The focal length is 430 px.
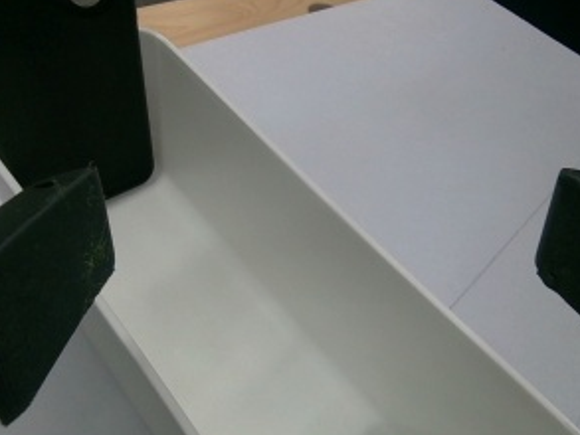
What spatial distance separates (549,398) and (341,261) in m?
0.170

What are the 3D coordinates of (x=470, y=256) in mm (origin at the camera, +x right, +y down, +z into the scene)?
(128, 27, 302)

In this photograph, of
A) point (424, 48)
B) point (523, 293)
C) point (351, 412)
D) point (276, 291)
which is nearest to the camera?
point (351, 412)

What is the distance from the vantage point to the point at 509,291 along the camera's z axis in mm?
291

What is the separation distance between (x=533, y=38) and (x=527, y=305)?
429 mm

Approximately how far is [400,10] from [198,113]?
402 mm

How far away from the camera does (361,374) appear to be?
0.691 feet

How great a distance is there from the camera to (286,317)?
0.775ft

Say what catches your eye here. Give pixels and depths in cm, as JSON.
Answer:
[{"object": "phone case", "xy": [46, 72], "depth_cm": 19.4}, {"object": "bin", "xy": [274, 317], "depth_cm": 23.8}]

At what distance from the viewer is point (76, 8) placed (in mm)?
189

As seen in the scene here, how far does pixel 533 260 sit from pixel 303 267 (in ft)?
0.673

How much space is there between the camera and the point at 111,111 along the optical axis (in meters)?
0.228

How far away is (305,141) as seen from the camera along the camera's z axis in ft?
1.106

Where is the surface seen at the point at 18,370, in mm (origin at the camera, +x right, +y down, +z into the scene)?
(-39, 22, 63)

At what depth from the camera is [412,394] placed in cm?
18.7

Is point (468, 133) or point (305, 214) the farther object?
point (468, 133)

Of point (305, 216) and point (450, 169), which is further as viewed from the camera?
point (450, 169)

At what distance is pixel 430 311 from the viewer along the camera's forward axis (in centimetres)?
15.7
